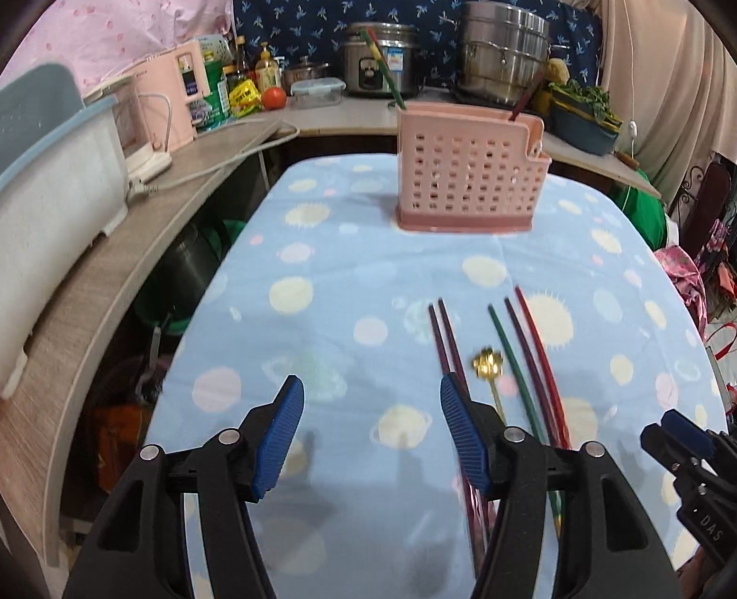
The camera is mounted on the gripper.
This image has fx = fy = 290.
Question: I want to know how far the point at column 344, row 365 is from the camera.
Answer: approx. 0.231 meters

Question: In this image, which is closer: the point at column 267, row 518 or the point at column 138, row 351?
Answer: the point at column 267, row 518

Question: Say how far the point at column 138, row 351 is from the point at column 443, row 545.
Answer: approx. 0.595 meters

